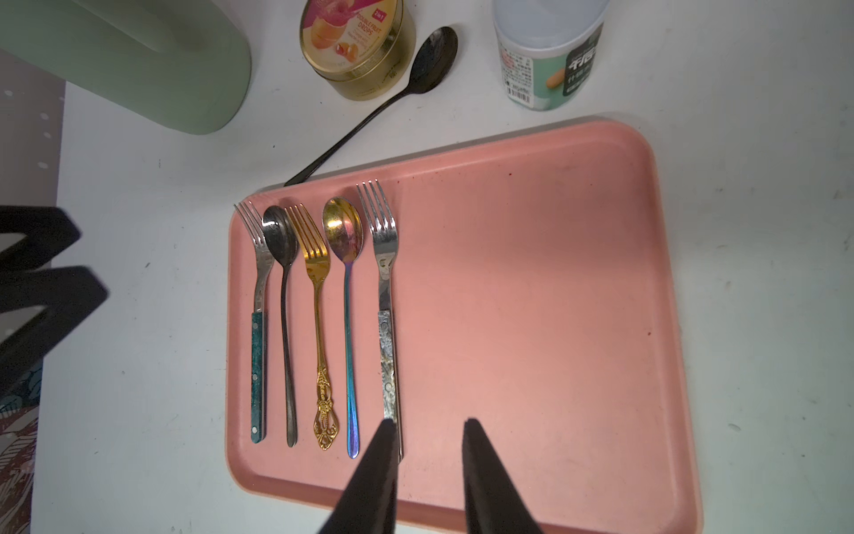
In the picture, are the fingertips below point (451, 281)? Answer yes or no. yes
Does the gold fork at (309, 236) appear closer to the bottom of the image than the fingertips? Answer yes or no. no
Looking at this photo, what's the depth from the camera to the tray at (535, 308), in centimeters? around 22.4 cm
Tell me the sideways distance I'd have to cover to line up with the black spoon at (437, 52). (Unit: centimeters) right by 0.5 cm
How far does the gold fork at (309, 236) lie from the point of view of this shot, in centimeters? around 28.3 cm
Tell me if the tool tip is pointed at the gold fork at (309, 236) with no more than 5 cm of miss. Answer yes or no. no
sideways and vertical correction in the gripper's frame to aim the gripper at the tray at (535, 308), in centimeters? right by 7.9 cm / down by 4.0 cm
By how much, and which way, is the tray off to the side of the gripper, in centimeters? right by 7.9 cm
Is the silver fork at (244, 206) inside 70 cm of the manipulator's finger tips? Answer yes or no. yes
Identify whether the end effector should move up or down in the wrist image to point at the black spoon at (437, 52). up
